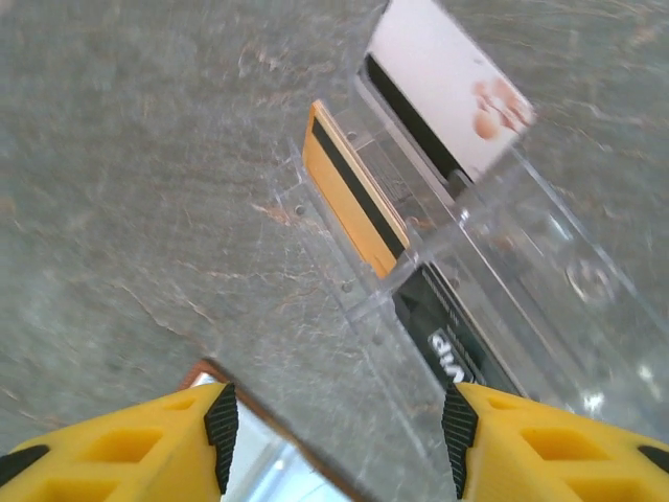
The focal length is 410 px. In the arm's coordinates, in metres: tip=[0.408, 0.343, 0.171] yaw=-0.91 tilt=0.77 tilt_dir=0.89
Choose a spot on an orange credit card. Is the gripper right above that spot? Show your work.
Orange credit card: pixel (350, 188)
Going straight down, the gripper lands at: (396, 382)
Error right in the image ~ -0.013 m
Error up in the image ~ 0.094 m
Image right, in the arm's axes = (cos(yaw), sin(yaw)) = (cos(-0.91), sin(-0.91)) = (0.614, -0.790)
Image up, in the arm's axes = (-sin(yaw), cos(yaw)) = (0.790, 0.614)
Move = error right * image right + error up * image up = -0.013 * (0.614, -0.790) + 0.094 * (0.790, 0.614) = (0.066, 0.068) m
Goal = tip + move = (0.408, 0.343) + (0.066, 0.068) = (0.474, 0.411) m
Length of the move = sqrt(0.066**2 + 0.068**2) = 0.095 m
Lined up (within 0.02 m)? 0.095 >= 0.02, so no
